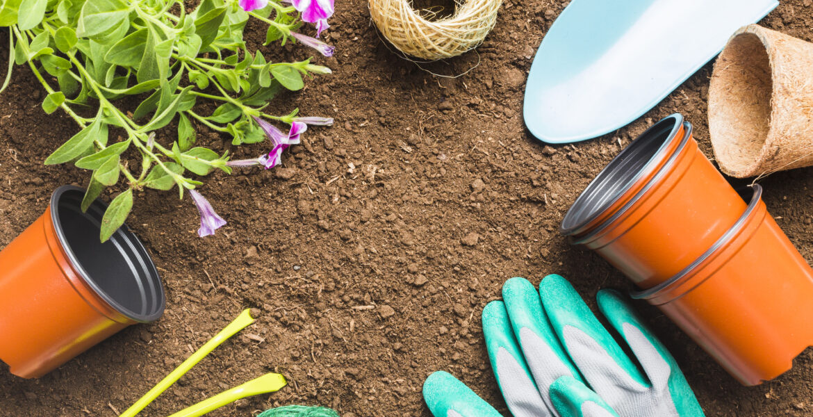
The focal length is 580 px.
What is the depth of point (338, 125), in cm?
37.7
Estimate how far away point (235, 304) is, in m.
0.38
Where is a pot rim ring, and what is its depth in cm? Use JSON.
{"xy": [116, 235], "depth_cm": 35.8}
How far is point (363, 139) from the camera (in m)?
0.38
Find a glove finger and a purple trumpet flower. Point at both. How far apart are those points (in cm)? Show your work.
Glove finger: pixel (536, 336), depth ≈ 37.7 cm
Purple trumpet flower: pixel (277, 142), depth ≈ 32.8 cm
Difference across the image ≈ 19.8 cm
Depth difference = 37.7 - 32.8 = 4.9 cm
Total distance = √(difference across the image² + depth difference²) = √(19.8² + 4.9²) = 20.4 cm
